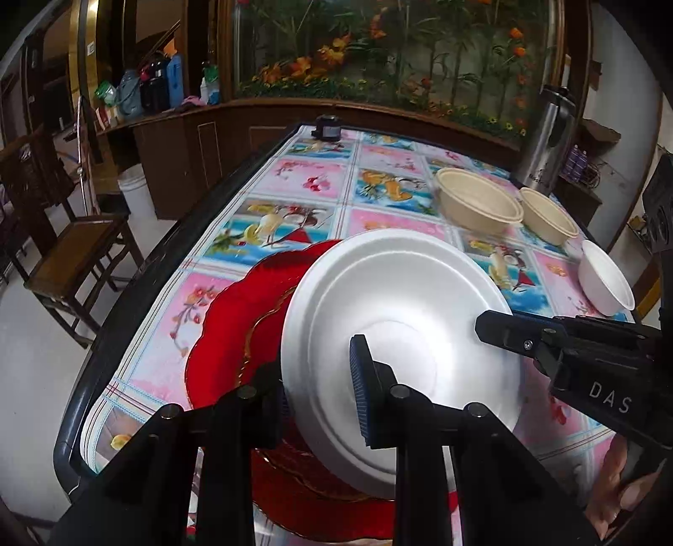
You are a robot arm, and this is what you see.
**Question:** Tell me if the spot at pixel (390, 145) is beyond 0.2 m from the camera.
(A) No (B) Yes
**Answer:** B

**Question:** Depth of the spot at pixel (343, 237) from the viewer?
(A) 1.63 m (B) 0.91 m (C) 0.29 m (D) 0.51 m
**Answer:** C

**Question:** What's the spatial distance between the spot at pixel (508, 167) and the white plate located at (400, 336)?
(A) 0.79 m (B) 0.47 m (C) 0.28 m
**Answer:** A

**Question:** What's the camera depth reading for the spot at pixel (405, 389)?
(A) 0.01 m (B) 0.08 m (C) 0.04 m (D) 0.02 m
**Answer:** B

**Question:** Distance from camera: which is greater, the red plate located at (244, 318) or the spot at pixel (291, 122)?
(A) the red plate located at (244, 318) (B) the spot at pixel (291, 122)
**Answer:** B

**Question:** what is distance of the white plate located at (400, 336) to the camera
(A) 0.08 m (B) 0.14 m
**Answer:** B

**Question:** If I'm looking through this camera, how far away is the spot at pixel (508, 167)?
(A) 0.41 m (B) 0.60 m
**Answer:** B

